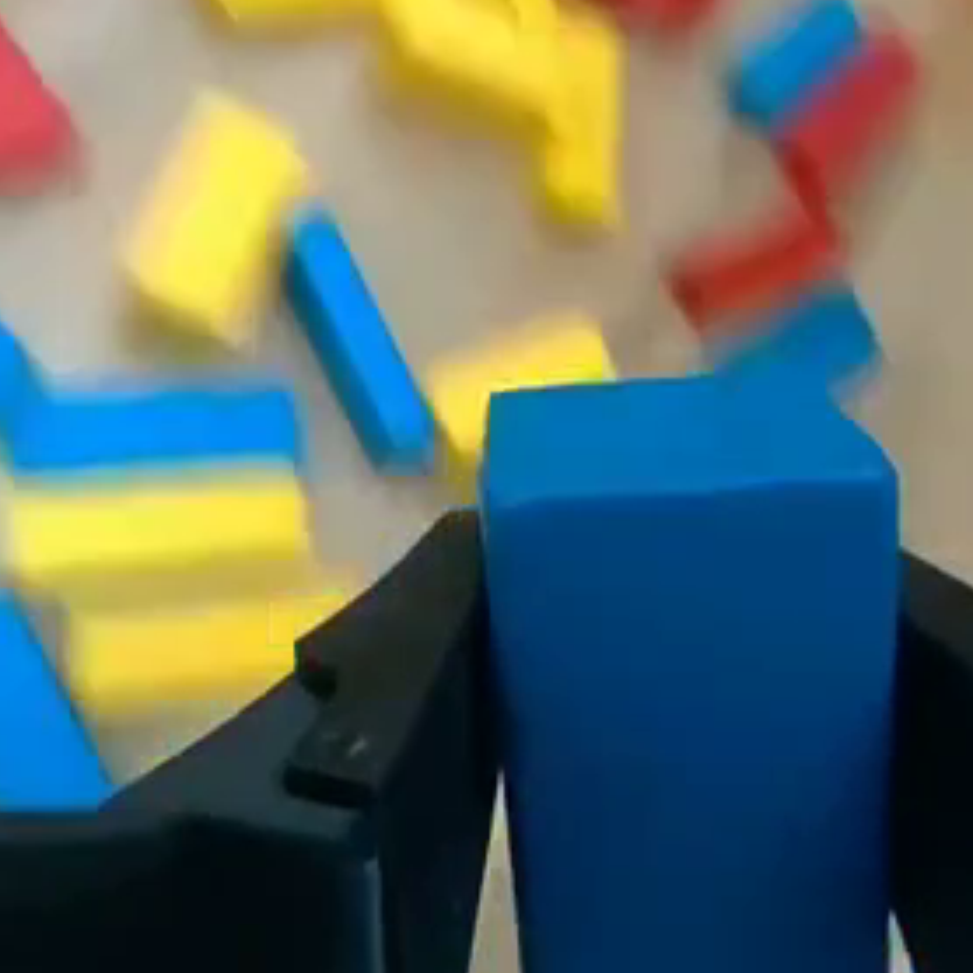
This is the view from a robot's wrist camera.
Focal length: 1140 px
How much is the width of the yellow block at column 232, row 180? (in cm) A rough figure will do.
4 cm.

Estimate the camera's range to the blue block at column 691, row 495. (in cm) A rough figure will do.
8 cm.

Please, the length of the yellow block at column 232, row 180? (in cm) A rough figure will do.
7 cm.

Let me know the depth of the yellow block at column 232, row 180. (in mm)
317 mm.

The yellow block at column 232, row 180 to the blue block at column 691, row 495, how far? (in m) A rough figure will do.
0.27 m.

